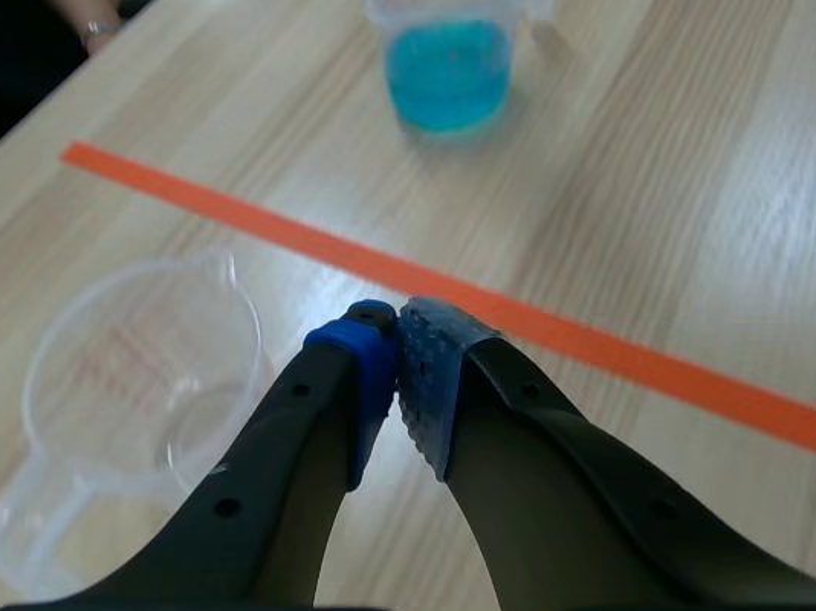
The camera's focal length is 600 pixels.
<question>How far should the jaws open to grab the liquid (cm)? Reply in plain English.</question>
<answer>To fit around the liquid, the fingers should spread 7 cm.</answer>
